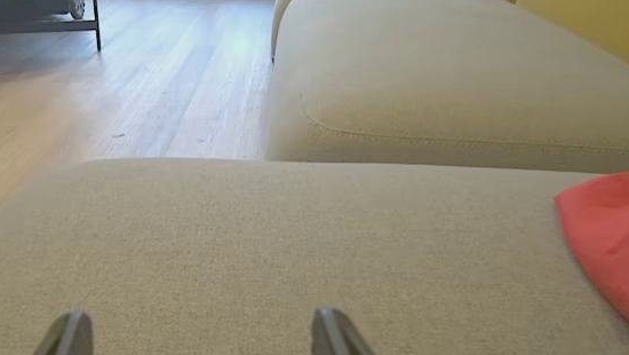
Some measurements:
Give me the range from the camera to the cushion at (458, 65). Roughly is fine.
33 in
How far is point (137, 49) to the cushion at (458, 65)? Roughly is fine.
70 in
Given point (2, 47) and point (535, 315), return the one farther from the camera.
point (2, 47)
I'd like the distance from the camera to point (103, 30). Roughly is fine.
104 in
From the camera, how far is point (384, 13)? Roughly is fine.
47 in
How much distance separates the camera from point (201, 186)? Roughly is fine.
17 in
